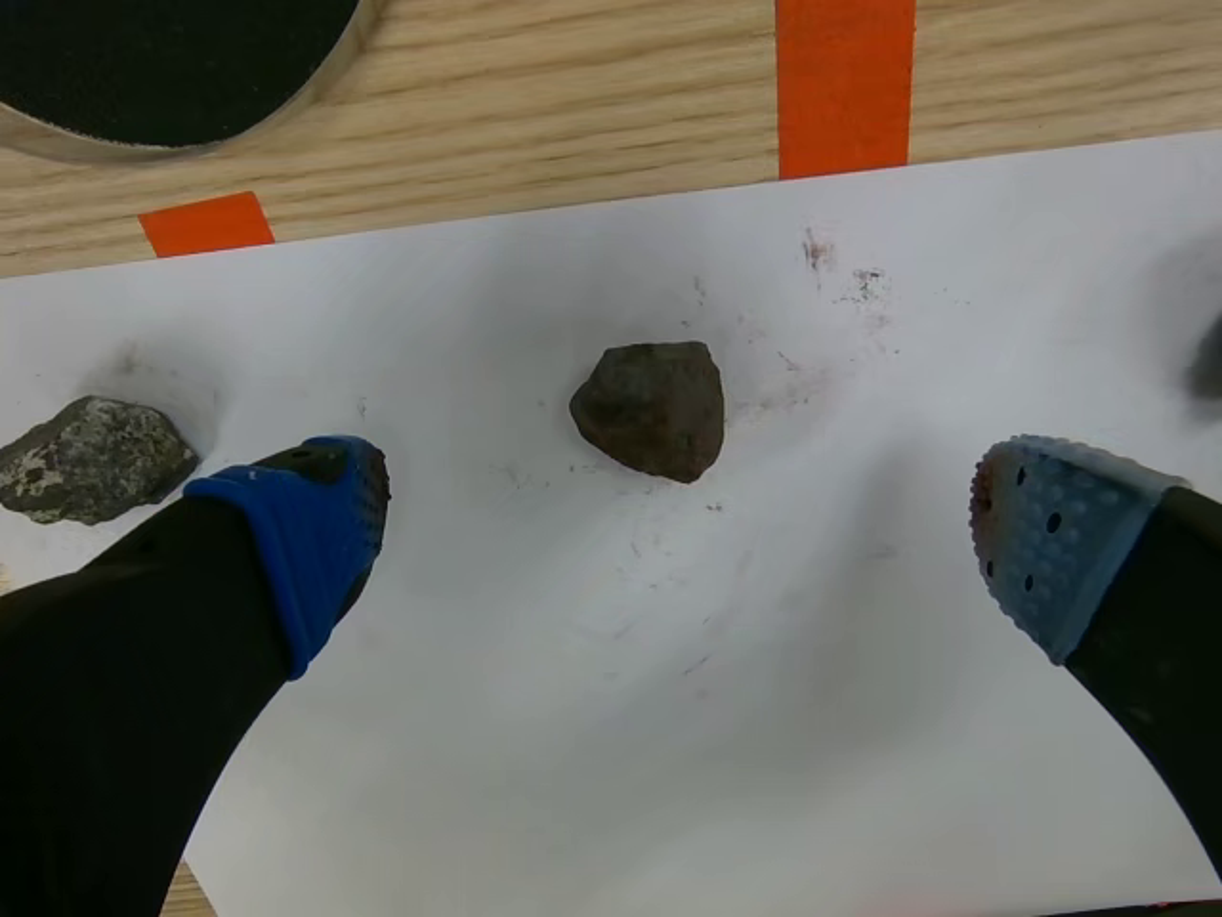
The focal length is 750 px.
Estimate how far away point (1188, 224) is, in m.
0.122
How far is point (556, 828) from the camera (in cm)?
18.9
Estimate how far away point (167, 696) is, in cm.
7.1
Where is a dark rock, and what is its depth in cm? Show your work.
Position in the image: (107, 457)
Edges: (71, 404), (112, 517)
Apparent span = √((112 - 71)² + (517 - 404)²) = 120 px
Actual span ≈ 2.0 cm
Depth = focal length × actual span / apparent span = 750 × 2.0 / 120 = 12.5 cm
